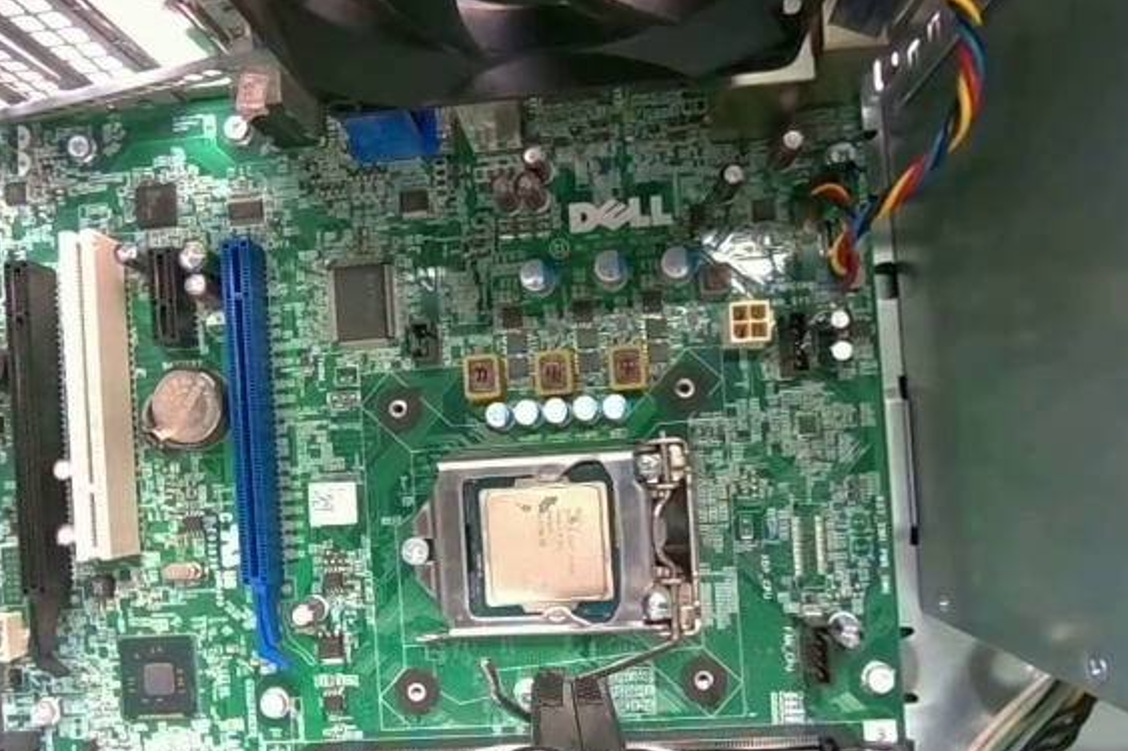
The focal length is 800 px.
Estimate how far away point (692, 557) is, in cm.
20.3
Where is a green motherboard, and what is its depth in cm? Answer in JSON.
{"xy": [590, 357], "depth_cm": 20.8}
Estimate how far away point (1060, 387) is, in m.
0.139
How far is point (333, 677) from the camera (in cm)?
21.5
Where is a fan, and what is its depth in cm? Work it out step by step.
Location: (371, 33)
Opposite edges: (261, 37), (804, 37)
Apparent size = 804 - 261 = 543 px
True size ≈ 9.5 cm
Depth = focal length × true size / apparent size = 800 × 9.5 / 543 = 14.0 cm
